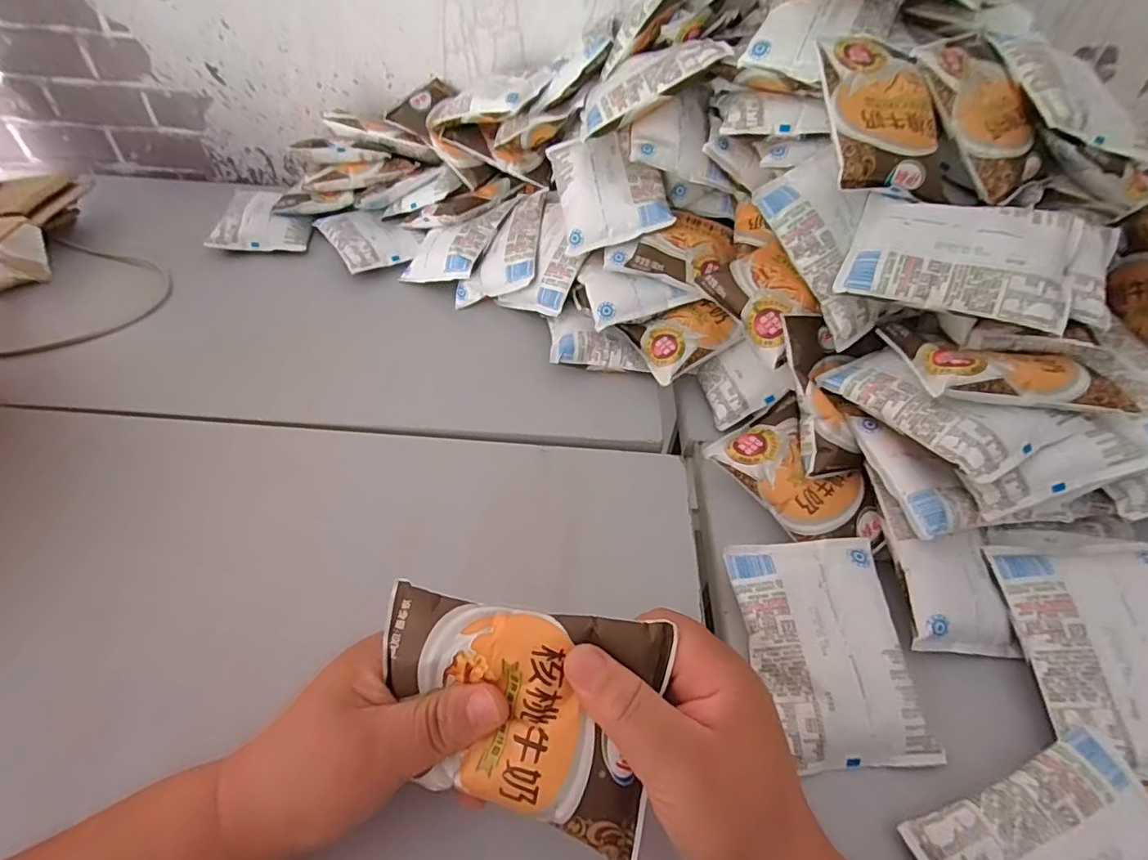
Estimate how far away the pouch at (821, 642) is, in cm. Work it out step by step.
Opposite edges: (789, 542), (870, 768)
Real size ≈ 14.6 cm
Apparent size = √((870 - 789)² + (768 - 542)²) = 240 px
Focal length ≈ 550 px
Depth = focal length · real size / apparent size = 550 · 14.6 / 240 = 33.5 cm
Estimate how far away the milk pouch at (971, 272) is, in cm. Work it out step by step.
Opposite edges: (844, 259), (1071, 300)
Real size ≈ 15.3 cm
Apparent size = √((1071 - 844)² + (300 - 259)²) = 231 px
Depth = focal length · real size / apparent size = 550 · 15.3 / 231 = 36.4 cm
